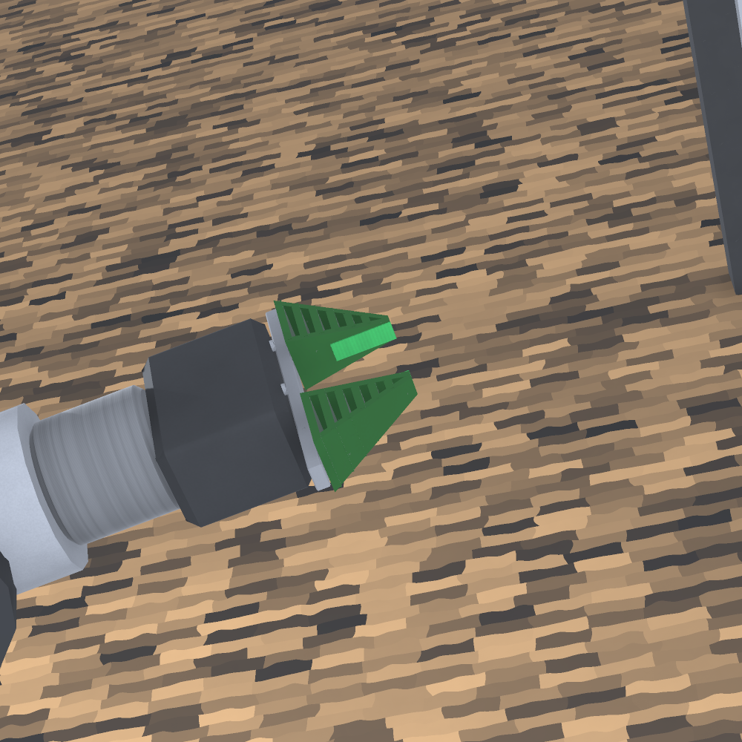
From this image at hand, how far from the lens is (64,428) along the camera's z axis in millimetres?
746

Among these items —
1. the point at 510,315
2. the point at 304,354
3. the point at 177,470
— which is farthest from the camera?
the point at 510,315

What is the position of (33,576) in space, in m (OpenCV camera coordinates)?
(-0.140, 0.085, 0.746)

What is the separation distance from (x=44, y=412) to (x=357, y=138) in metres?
0.868

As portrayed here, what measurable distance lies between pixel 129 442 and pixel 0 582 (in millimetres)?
76

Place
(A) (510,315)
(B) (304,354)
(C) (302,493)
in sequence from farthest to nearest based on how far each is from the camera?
1. (A) (510,315)
2. (C) (302,493)
3. (B) (304,354)

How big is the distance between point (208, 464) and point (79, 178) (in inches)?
113.23

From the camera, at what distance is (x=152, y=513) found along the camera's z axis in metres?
0.752

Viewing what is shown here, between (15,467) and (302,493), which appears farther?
(302,493)

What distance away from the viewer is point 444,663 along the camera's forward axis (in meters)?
2.157

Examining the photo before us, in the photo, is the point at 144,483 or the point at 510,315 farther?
the point at 510,315

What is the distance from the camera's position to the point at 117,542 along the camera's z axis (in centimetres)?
252.1

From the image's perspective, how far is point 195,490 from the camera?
734mm

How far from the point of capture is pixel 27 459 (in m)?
0.735

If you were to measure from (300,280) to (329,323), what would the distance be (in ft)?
7.222

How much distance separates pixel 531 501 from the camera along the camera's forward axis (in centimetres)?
236.5

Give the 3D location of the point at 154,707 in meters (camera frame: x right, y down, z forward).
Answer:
(-0.267, 0.416, 2.223)

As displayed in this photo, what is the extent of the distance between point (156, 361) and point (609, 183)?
7.507 ft

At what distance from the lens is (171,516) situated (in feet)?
8.333

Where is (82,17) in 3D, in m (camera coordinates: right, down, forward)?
(-0.681, -0.835, 4.250)

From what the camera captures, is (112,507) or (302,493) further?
(302,493)

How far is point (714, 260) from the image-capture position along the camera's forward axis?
272.3 centimetres

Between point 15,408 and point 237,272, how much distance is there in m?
2.317
